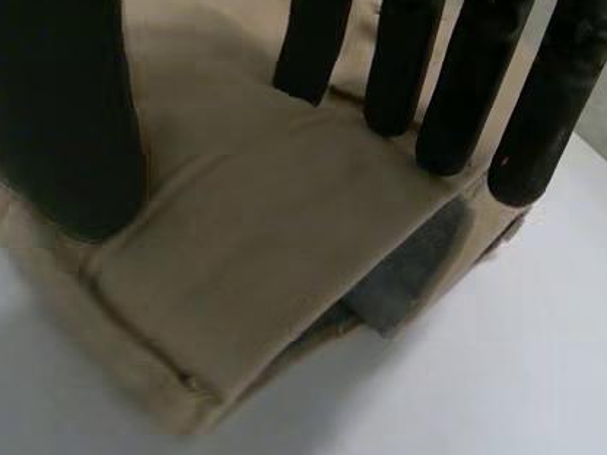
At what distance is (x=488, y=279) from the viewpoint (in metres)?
0.370

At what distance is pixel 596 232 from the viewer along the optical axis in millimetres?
468

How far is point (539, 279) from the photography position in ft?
1.286

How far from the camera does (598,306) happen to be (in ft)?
1.331

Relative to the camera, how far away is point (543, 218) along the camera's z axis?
44.3 cm

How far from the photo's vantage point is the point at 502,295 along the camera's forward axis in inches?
14.43

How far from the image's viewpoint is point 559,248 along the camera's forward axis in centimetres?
42.6
